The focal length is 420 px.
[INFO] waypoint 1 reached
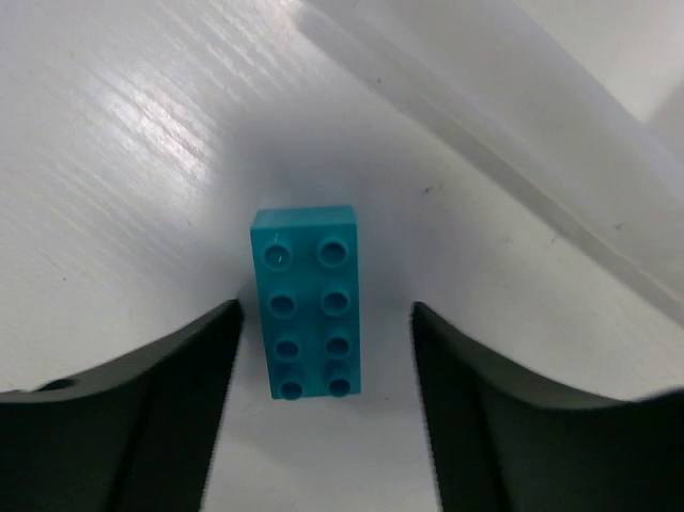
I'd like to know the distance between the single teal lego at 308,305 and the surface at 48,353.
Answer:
10.4 centimetres
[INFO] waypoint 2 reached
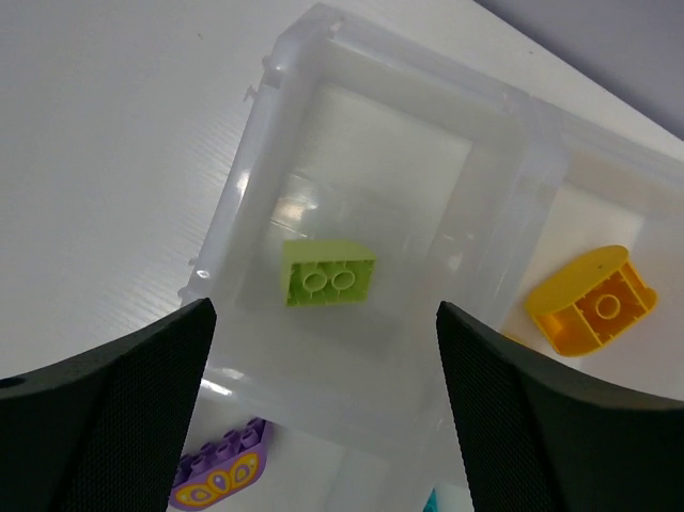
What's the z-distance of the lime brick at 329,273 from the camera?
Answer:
20.7 centimetres
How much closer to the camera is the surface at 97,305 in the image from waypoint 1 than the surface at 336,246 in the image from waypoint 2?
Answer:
8.4 centimetres
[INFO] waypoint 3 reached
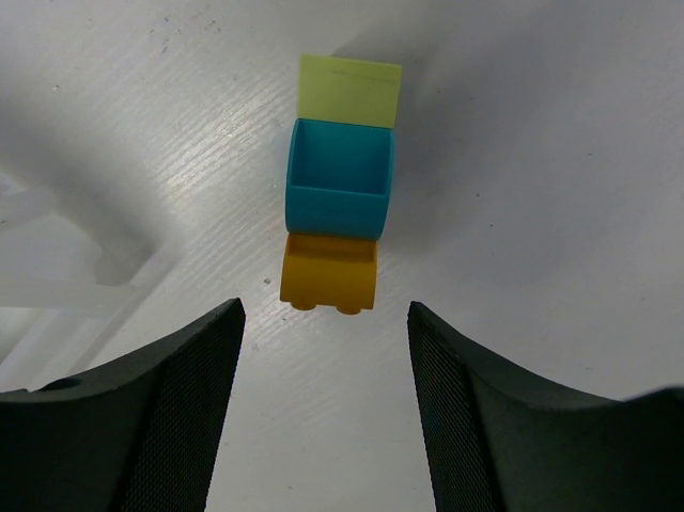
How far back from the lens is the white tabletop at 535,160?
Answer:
18.1 centimetres
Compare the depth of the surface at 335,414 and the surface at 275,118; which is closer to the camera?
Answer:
The surface at 275,118
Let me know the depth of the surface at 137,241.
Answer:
19.8 centimetres
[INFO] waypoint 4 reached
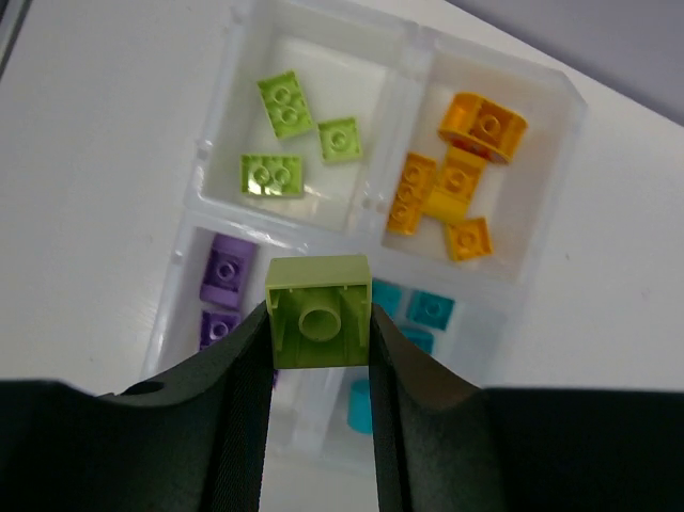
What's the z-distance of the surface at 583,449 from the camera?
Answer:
3.1 centimetres
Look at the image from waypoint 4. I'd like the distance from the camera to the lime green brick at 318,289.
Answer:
13.1 centimetres
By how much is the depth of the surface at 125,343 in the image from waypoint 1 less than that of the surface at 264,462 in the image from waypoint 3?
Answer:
9.7 centimetres
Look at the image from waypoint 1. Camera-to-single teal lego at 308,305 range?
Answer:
12.9 centimetres
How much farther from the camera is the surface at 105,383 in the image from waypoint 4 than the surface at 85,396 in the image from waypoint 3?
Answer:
29.4 centimetres
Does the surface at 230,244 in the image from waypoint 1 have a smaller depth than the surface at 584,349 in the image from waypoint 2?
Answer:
Yes
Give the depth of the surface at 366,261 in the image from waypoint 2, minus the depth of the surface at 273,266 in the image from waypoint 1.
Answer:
9.0 centimetres
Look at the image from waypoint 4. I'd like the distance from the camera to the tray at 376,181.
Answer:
27.7 centimetres
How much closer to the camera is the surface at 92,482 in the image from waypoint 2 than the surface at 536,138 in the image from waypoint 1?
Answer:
5.3 centimetres
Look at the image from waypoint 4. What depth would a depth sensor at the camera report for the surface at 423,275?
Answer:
28.3 centimetres
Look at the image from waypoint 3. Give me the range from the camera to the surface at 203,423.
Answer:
10.9 centimetres
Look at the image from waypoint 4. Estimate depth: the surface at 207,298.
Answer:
33.1 centimetres
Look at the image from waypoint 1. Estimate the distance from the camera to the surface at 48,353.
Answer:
15.4 centimetres
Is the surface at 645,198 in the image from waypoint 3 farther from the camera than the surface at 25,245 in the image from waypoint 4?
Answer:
No
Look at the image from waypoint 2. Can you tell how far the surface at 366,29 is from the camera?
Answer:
20.8 centimetres
